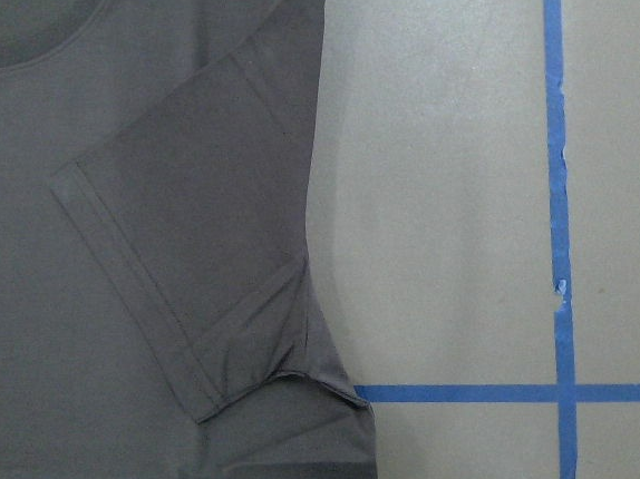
Give the depth of the surface at (303, 188) relative to the camera. Report lengths in centimeters. Number only.
Answer:
30.4
Depth reading at the surface at (502, 282) in centimeters? Number only.
Answer:
29.3
Need depth of the surface at (274, 35) from the camera. Report lengths in centimeters. Number only.
Answer:
31.1
please estimate depth for the surface at (270, 277)
Report lengths in centimeters. Number only.
Answer:
30.1
In this picture, how far from the camera is the surface at (118, 49) in centimeters? Number only.
Answer:
32.2
Does the surface at (32, 208) fall at a range of less than 79 cm from the camera?
Answer:
Yes
What distance is the surface at (370, 303) from the camera at in centimeters? Number only.
Answer:
29.9
